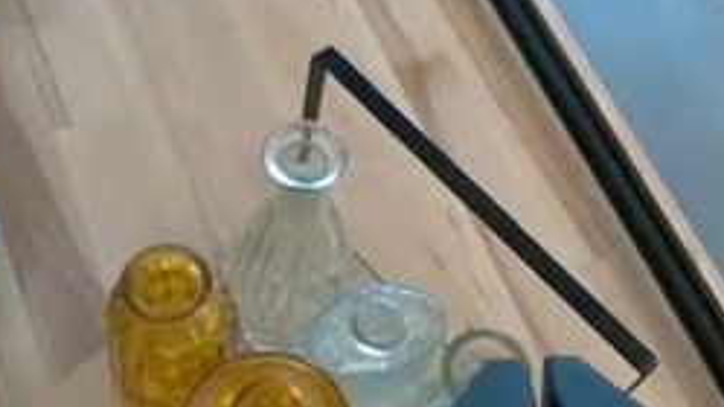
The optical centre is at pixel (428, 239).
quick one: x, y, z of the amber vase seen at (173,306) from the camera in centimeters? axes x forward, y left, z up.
38.3, 11.1, -2.9
